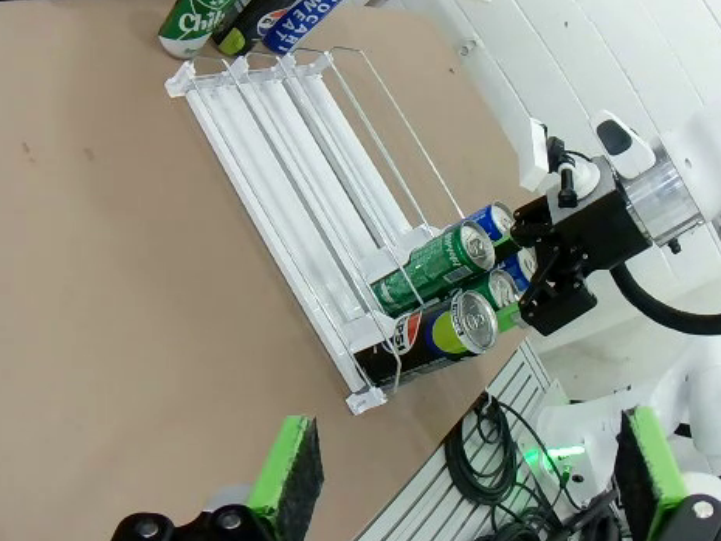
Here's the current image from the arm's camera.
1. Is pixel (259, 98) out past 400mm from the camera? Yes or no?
yes
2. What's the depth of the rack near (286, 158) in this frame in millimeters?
Looking through the camera, the rack near (286, 158) is about 584mm away.
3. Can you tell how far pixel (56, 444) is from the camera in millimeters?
In this image, the depth of pixel (56, 444) is roughly 333mm.
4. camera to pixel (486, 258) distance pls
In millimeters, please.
Relative to the camera, pixel (486, 258) sits at a depth of 517mm.
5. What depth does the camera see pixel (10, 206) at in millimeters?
The camera's distance to pixel (10, 206) comes out to 367mm.
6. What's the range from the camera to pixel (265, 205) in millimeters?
The distance from the camera to pixel (265, 205) is 542mm.
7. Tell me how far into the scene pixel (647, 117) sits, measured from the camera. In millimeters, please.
In this image, the depth of pixel (647, 117) is roughly 1686mm.
